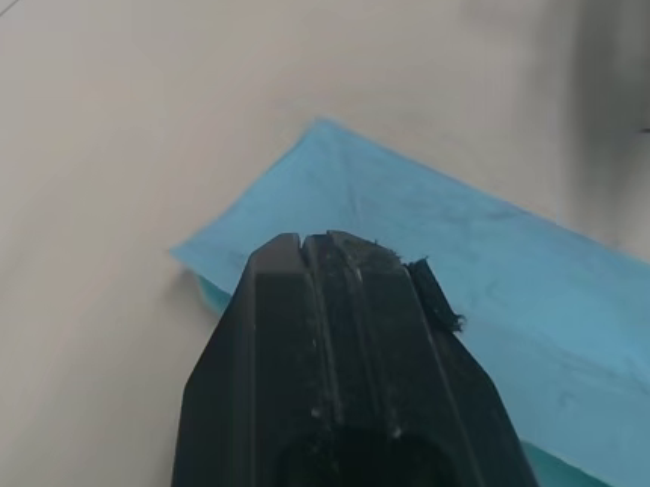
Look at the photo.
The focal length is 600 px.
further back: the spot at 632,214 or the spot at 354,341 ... The spot at 632,214.
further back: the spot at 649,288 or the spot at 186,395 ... The spot at 649,288.
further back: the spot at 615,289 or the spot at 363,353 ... The spot at 615,289.
